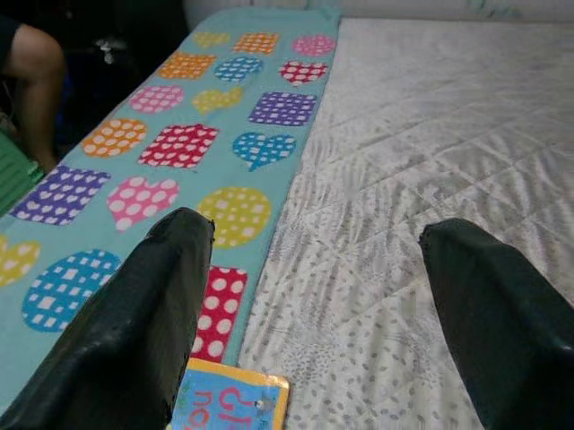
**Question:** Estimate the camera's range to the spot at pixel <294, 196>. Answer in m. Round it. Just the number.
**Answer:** 0.61

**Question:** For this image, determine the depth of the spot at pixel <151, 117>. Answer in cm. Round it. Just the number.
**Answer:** 81

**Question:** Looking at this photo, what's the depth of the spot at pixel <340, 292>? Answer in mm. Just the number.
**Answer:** 482

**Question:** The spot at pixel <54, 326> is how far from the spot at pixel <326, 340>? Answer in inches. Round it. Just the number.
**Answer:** 14

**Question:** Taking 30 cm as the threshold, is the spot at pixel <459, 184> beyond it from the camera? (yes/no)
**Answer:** Yes

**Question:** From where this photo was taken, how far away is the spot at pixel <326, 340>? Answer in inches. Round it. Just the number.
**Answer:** 17

